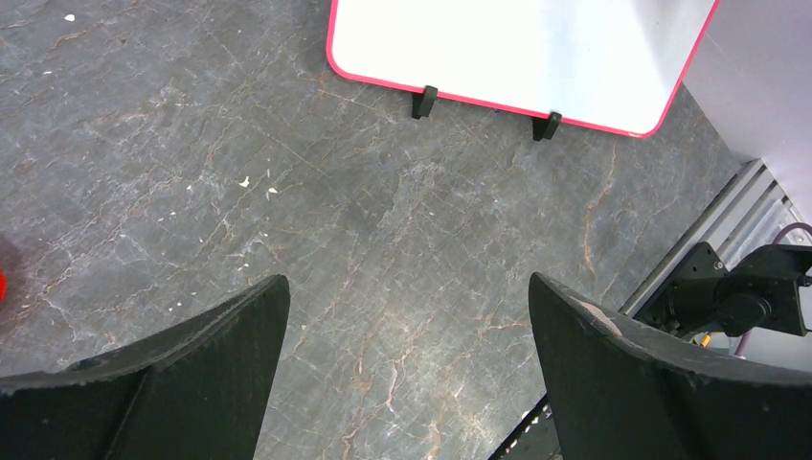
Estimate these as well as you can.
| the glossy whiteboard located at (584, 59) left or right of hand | right |
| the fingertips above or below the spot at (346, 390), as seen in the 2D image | above |
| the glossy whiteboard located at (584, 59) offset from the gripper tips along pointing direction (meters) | 0.35 |
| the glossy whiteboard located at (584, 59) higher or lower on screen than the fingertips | higher |
